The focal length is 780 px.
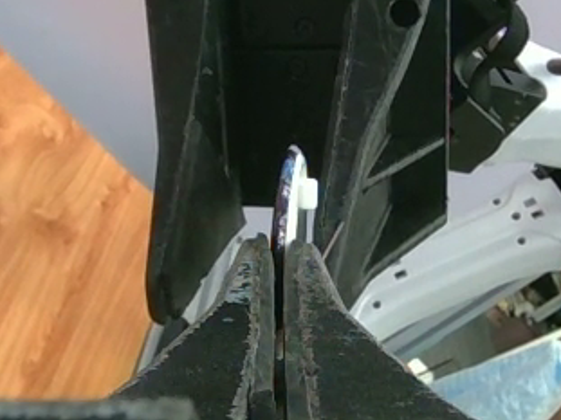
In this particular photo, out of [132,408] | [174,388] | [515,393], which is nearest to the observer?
[132,408]

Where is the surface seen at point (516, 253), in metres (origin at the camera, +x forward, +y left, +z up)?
(0.539, -0.163, -0.029)

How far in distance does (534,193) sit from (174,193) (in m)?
0.415

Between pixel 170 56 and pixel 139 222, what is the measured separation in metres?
0.552

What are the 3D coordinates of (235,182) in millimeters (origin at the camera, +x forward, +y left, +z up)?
(223, 13, 8)

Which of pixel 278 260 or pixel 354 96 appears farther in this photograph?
pixel 354 96

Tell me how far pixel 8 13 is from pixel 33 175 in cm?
22.6

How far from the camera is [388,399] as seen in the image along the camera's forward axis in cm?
8.0

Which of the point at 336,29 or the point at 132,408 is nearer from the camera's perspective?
the point at 132,408

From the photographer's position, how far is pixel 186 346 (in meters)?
0.094

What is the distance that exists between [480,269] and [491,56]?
0.217 m

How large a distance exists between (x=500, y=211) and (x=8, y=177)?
0.379m

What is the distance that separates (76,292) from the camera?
604 mm

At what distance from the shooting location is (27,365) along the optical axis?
0.522m

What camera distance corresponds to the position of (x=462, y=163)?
0.373m

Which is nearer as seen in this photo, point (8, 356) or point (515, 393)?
point (8, 356)

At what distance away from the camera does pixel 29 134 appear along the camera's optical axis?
67.7cm

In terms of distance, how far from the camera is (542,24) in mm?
762

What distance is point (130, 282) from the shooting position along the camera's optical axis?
2.195 feet

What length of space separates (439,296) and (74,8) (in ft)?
1.544

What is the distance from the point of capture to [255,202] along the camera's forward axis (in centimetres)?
24.4

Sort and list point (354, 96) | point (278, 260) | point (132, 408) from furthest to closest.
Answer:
point (354, 96)
point (278, 260)
point (132, 408)

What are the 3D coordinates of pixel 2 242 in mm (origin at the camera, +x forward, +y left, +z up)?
(572, 203, -23)
